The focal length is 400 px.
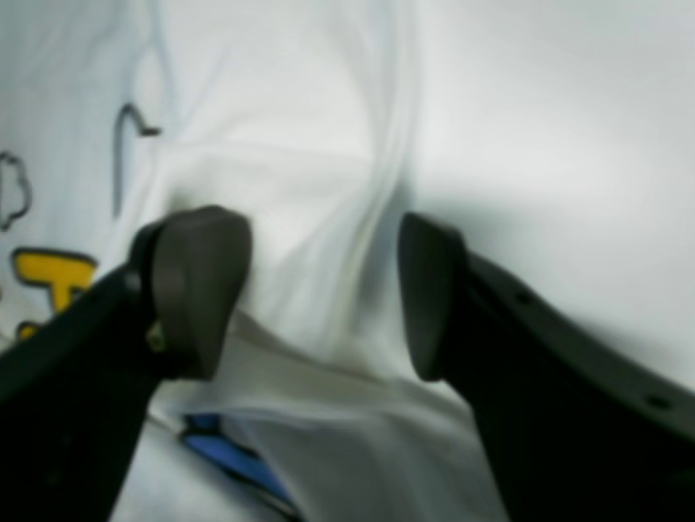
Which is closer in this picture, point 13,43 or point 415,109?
point 415,109

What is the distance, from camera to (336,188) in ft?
0.394

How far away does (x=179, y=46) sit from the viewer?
15.3 centimetres

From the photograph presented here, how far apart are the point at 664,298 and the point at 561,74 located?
6.8cm

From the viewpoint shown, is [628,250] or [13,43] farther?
[13,43]

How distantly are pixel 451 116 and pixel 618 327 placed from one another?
0.257ft

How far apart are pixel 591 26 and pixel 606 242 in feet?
0.195

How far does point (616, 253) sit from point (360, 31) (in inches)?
4.11

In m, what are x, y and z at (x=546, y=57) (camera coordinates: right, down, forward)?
(0.056, -0.058, 0.119)

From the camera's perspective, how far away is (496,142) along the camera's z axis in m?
0.125

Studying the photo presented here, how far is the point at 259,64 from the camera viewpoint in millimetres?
146

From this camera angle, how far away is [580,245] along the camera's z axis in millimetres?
120

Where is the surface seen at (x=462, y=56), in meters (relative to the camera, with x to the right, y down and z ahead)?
(0.035, -0.063, 0.126)

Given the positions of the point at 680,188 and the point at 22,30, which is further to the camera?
the point at 22,30

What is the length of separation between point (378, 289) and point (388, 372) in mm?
26

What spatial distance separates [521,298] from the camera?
0.080 metres

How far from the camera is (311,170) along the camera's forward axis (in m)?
0.123

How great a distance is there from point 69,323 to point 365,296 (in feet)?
0.259

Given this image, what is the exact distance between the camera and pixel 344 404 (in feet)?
0.398

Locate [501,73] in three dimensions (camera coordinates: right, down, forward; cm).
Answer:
(4.5, -5.6, 12.3)

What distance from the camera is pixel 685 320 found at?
114 mm
